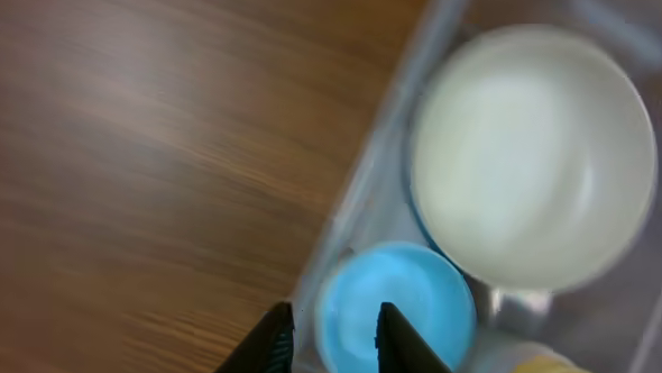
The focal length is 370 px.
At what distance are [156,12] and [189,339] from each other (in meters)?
0.28

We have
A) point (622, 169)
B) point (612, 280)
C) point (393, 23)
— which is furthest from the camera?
point (612, 280)

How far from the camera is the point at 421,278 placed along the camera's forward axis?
1.021 feet

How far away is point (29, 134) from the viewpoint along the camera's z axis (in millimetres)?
303

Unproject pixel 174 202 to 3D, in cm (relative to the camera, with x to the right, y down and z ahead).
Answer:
(-13.5, 1.4, 31.6)

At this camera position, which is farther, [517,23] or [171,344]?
[517,23]

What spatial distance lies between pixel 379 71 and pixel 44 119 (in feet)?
0.95

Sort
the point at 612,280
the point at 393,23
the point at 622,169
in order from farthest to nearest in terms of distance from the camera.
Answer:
1. the point at 612,280
2. the point at 393,23
3. the point at 622,169

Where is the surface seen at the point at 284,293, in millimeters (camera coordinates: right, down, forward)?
(-42, 96, 327)

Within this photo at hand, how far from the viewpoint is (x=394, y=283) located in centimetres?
31.8

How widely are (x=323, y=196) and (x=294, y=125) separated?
0.226 feet

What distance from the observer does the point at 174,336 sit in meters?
0.32

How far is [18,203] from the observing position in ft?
0.99

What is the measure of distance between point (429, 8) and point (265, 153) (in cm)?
20.8

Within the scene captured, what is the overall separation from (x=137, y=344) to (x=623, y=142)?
17.29 inches

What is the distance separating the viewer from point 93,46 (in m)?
0.31

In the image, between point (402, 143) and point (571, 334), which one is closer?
point (402, 143)

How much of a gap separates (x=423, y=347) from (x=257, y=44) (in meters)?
0.32

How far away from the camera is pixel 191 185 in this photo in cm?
31.8

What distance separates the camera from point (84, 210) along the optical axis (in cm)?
30.8

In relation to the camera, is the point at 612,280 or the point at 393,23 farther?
the point at 612,280

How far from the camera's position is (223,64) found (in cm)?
32.3

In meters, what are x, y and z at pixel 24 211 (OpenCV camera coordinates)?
(-0.253, 0.021, 0.302)
